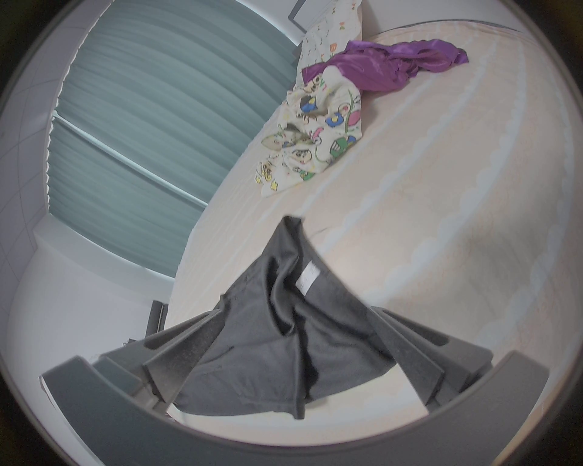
### Camera distance of point [380, 250]?
About 13 cm.

### Camera distance of point [168, 155]?
About 118 cm.

### Camera distance of point [172, 262]?
About 199 cm.

### Camera distance of point [185, 144]?
About 118 cm.

### Camera distance of point [418, 137]?
About 13 cm.

### Camera distance of point [228, 264]?
About 35 cm.

### Please report the distance between the lens and point [234, 283].
About 27 cm.

